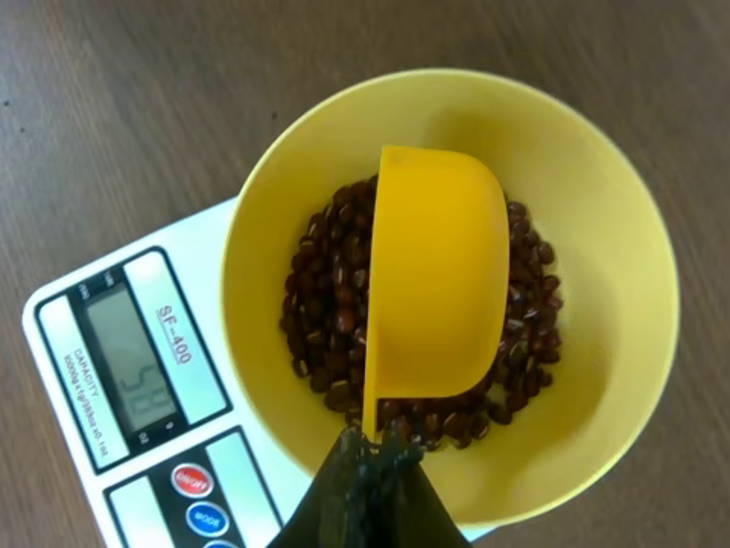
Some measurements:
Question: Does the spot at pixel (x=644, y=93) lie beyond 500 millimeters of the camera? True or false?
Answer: false

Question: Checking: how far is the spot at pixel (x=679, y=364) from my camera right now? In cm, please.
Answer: ~21.0 centimeters

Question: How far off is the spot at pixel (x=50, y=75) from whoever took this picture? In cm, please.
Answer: ~22.2 centimeters

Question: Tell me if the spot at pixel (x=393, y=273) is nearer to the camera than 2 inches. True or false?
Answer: false

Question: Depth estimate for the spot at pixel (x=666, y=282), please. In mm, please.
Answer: ~126 millimeters

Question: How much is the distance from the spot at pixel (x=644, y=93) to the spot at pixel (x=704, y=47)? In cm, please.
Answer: ~4.4 centimeters

